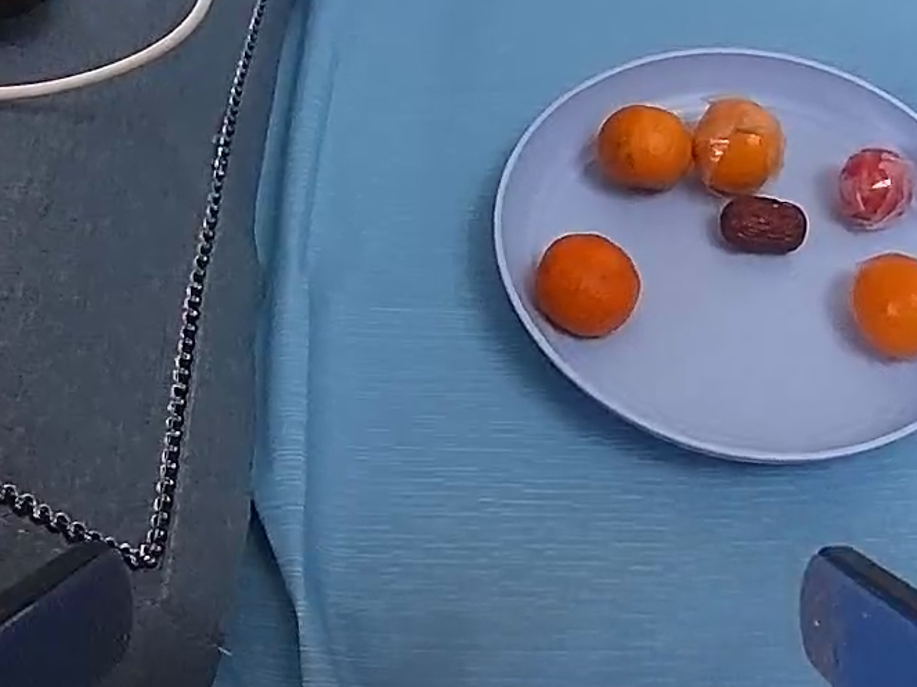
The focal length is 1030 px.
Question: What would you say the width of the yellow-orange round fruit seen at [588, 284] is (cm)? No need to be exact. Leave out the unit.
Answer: 4

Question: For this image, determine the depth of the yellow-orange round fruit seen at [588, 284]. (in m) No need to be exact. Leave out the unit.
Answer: 0.37

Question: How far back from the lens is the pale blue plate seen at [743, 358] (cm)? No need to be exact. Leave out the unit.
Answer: 37

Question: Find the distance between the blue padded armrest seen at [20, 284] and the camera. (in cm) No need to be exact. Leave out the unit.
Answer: 26

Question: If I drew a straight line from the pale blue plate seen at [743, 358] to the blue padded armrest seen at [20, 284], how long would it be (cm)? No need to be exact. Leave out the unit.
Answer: 25

